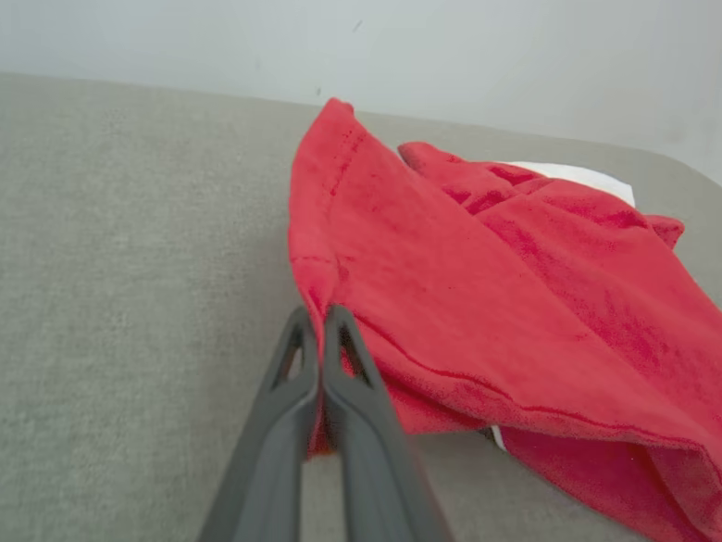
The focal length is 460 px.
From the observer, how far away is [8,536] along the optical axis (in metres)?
0.119

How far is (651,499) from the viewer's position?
0.646ft

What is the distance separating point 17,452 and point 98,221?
0.356 ft

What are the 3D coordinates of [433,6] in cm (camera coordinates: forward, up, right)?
(61.4, 35.9, 9.9)

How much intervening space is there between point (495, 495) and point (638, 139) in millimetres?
994

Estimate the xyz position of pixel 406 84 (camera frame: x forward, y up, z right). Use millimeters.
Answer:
(695, 283, 69)

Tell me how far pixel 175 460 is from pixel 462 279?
0.121 metres

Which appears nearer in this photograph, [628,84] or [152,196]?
[152,196]

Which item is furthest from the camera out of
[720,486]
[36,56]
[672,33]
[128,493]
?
[672,33]

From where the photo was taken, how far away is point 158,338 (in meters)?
0.173

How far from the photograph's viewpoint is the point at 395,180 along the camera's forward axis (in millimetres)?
185

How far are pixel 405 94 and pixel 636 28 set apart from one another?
0.389 m

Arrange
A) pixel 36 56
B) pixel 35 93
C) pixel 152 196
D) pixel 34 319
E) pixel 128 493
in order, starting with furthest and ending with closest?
pixel 36 56 > pixel 35 93 > pixel 152 196 > pixel 34 319 > pixel 128 493

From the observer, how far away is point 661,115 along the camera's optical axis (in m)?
0.930

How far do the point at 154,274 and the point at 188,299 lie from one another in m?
0.020

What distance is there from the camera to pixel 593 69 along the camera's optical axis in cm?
78.7

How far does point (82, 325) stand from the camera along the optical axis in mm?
165

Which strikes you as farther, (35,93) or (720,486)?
(35,93)

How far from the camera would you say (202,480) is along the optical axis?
0.482 ft

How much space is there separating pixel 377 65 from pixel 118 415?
62.0cm

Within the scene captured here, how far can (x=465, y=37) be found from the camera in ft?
2.184

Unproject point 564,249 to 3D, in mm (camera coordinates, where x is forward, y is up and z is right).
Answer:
(231, 11, 97)

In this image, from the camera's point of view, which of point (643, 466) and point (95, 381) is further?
point (643, 466)
